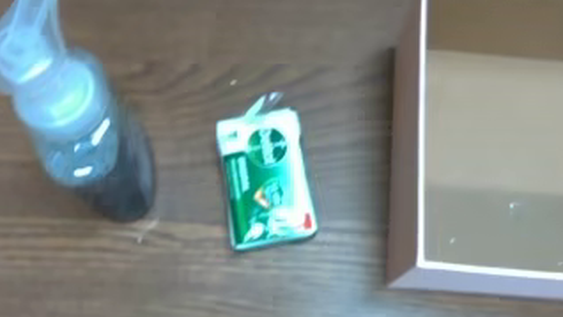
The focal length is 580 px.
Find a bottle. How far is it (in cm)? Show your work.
Position in the image: (87, 131)
Edges: (27, 128), (107, 83)
Size in pixels = sqrt((107 - 27)**2 + (128 - 83)**2) = 92 px
Actual size ~ 4.5 cm
Distance = focal length * actual size / size in pixels = 580 * 4.5 / 92 = 28.4 cm
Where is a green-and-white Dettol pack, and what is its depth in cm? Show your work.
Position in the image: (271, 218)
Edges: (252, 109), (276, 243)
Size in pixels = sqrt((276 - 252)**2 + (243 - 109)**2) = 136 px
Actual size ~ 9.3 cm
Distance = focal length * actual size / size in pixels = 580 * 9.3 / 136 = 39.7 cm
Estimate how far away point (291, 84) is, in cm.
43.4
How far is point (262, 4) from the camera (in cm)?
45.6
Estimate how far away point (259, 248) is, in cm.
39.1
